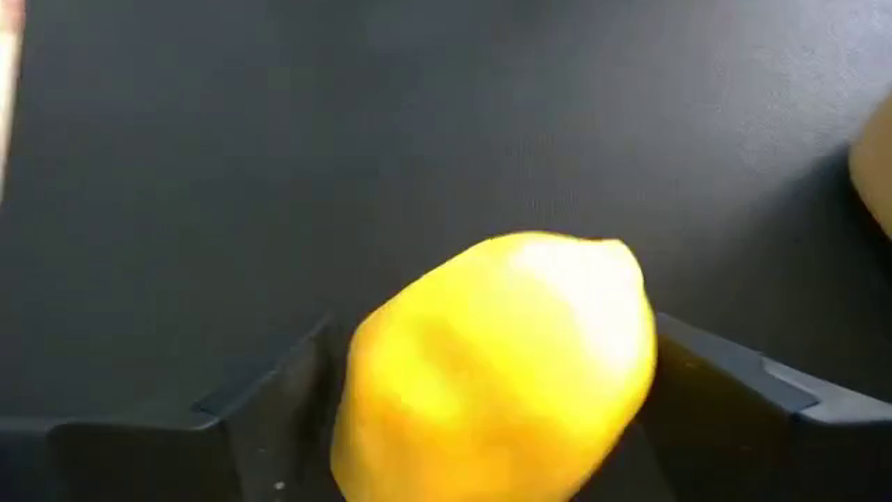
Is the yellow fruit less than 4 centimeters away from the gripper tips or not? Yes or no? Yes
